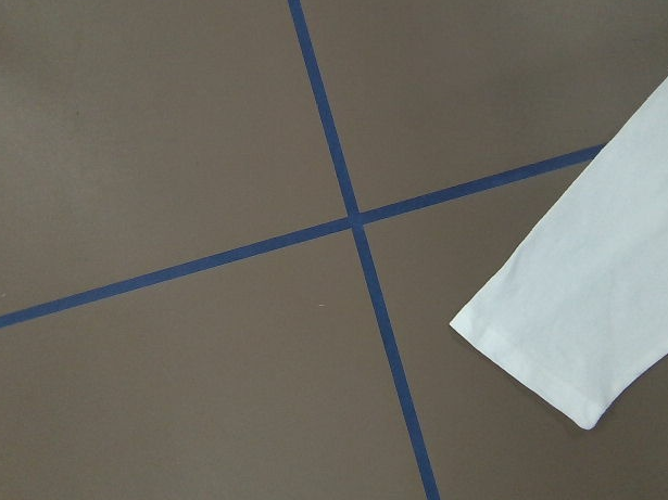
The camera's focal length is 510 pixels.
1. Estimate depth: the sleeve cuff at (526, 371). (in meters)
0.397
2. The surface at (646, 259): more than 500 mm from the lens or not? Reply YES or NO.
NO.
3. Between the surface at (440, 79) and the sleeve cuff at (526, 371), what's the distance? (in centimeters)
24.7
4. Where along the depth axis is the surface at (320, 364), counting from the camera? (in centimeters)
41.3
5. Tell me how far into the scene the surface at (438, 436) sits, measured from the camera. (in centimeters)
40.2
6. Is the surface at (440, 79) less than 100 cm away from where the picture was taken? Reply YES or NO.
YES.
